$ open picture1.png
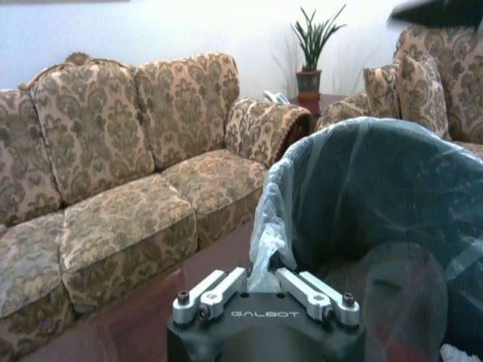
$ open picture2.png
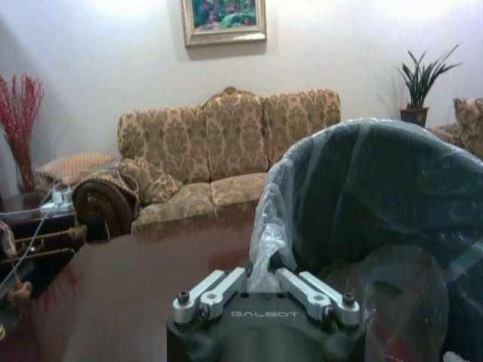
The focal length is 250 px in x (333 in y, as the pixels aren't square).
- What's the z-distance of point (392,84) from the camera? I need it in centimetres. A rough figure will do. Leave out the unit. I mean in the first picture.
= 139
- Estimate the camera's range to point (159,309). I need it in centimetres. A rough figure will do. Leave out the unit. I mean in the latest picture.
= 72
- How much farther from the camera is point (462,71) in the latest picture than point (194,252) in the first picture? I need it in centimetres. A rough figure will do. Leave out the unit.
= 167
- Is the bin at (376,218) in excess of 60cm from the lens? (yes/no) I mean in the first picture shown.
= No.
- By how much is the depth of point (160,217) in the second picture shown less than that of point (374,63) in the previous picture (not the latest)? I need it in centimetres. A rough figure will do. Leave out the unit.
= 117
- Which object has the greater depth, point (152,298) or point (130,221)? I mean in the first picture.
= point (130,221)
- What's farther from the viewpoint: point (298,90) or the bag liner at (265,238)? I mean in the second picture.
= point (298,90)
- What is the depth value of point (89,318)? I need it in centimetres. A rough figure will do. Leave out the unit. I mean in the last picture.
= 72
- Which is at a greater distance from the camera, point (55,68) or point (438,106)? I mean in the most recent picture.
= point (438,106)
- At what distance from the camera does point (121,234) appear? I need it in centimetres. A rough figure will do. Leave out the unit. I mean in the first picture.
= 108
